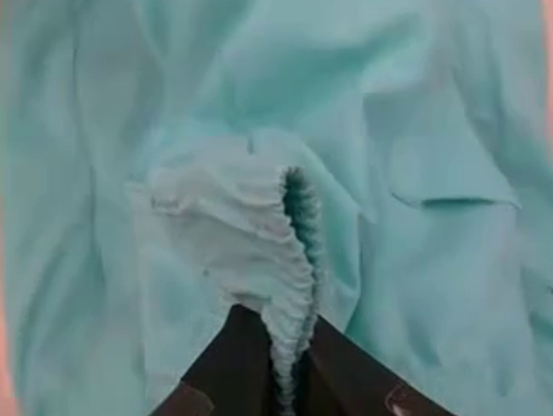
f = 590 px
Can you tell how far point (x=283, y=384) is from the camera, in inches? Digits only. 3.4
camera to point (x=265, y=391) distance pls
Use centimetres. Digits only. 7.4
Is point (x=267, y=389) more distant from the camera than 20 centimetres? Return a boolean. false
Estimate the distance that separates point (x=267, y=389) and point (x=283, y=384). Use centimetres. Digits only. 1.2
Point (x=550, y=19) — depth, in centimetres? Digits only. 29.0
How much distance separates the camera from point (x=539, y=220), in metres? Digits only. 0.257
